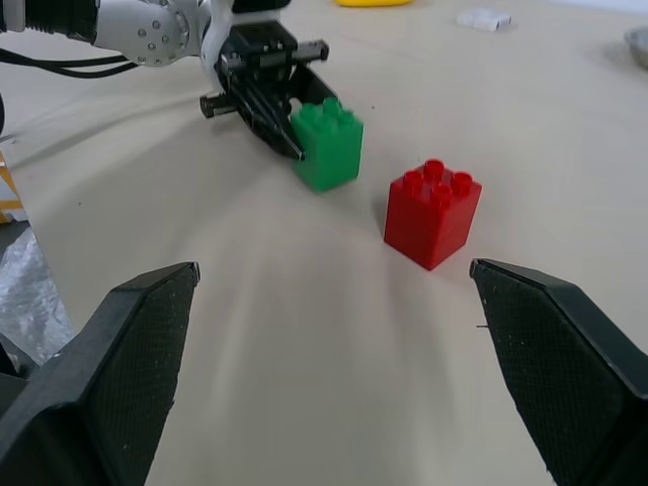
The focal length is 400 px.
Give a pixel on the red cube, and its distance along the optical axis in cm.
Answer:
(431,214), 18.0 cm

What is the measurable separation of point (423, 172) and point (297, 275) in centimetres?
8.0

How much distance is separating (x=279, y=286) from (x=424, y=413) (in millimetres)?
85

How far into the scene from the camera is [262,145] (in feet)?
0.965

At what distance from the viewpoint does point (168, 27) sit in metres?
0.296

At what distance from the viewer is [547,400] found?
71 millimetres

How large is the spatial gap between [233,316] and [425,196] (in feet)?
0.336

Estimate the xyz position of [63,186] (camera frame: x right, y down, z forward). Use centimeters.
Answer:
(-16.6, -3.6, 26.0)

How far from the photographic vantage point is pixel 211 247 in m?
0.212

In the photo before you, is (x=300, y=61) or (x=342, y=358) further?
(x=300, y=61)

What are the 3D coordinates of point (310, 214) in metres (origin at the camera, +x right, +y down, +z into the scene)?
(-0.004, -0.016, 0.232)

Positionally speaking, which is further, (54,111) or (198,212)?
(54,111)

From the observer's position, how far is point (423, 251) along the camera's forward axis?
193mm

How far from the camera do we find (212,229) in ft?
0.733

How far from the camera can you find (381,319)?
17.5cm

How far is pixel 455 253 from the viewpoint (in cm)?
20.4

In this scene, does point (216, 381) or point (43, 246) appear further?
point (43, 246)
